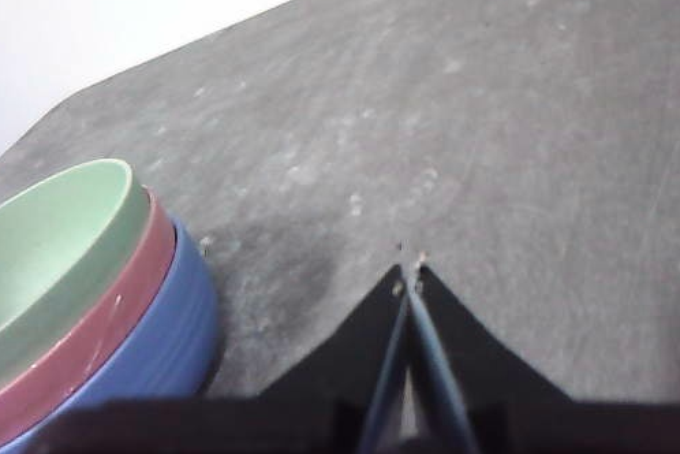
Question: Is the blue bowl at pixel x=163, y=360 positioned less than 40 centimetres from the arm's fingertips?
Answer: yes

Question: where's the red bowl at pixel x=26, y=401 from the tool tip, lateral vertical and depth
Measure in centimeters. Number only. Use signs: + is right and up and forward.
Answer: -14.2, -9.4, 6.6

Question: sideways offset the green bowl at pixel x=41, y=255 vs gripper
Measure in centimeters. Number only. Positive means right.
Answer: -20.8

Question: How far should the end effector advance along its axis to be level with the green bowl at pixel x=41, y=255? Measure in centimeters. Number only.
Answer: 19.3

